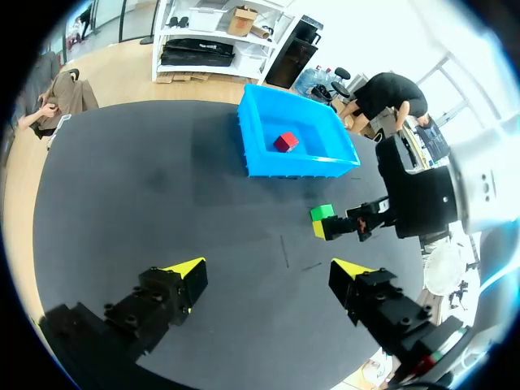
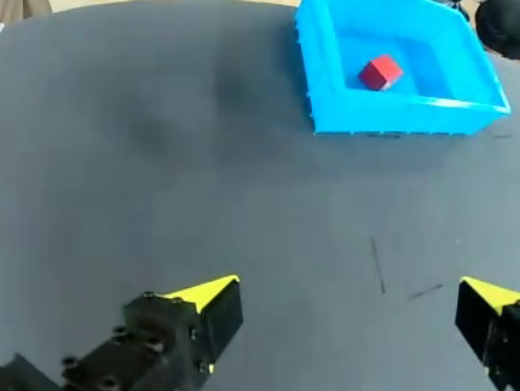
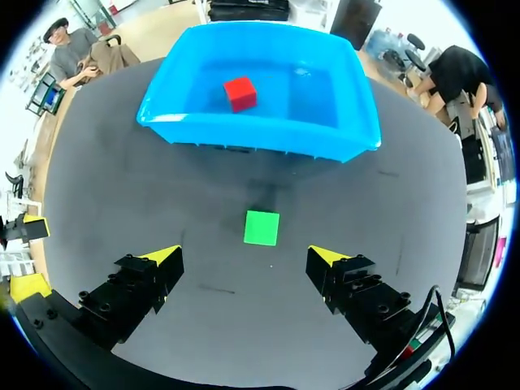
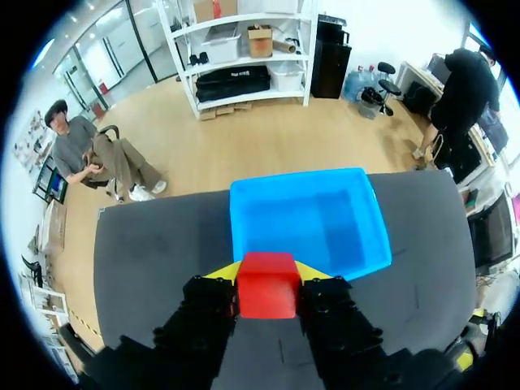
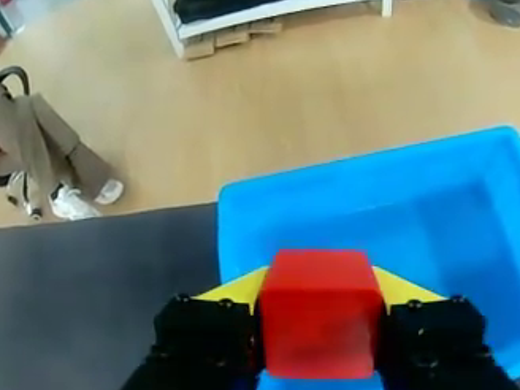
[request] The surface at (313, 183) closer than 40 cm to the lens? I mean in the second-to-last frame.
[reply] yes
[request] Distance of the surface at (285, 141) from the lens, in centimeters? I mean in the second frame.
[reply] around 26.2 cm
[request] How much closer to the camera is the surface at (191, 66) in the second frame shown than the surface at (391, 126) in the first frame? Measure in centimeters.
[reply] 170.8 cm
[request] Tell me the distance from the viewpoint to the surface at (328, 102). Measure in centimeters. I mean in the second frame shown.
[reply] around 22.8 cm
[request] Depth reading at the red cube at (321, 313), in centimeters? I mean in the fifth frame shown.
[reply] around 9.2 cm
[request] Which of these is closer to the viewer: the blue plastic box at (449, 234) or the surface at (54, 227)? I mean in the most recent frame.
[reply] the blue plastic box at (449, 234)
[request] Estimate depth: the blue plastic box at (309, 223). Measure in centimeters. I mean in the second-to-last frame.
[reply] around 29.2 cm
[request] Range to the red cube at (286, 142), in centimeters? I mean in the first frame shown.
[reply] around 29.3 cm
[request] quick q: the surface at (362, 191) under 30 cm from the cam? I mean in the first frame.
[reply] no
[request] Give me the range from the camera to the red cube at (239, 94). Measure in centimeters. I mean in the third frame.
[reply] around 16.7 cm
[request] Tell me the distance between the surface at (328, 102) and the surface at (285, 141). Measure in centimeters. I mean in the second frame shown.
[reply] around 5.3 cm
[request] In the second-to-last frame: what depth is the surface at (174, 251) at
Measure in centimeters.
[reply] around 28.2 cm
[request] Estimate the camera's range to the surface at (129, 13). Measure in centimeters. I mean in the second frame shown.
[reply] around 27.9 cm
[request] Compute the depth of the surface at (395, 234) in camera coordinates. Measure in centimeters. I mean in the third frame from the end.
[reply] around 17.0 cm
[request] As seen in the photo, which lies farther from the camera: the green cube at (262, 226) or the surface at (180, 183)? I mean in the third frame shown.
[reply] the surface at (180, 183)
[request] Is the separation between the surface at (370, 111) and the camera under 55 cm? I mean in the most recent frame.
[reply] no
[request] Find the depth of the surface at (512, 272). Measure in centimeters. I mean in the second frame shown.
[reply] around 25.5 cm
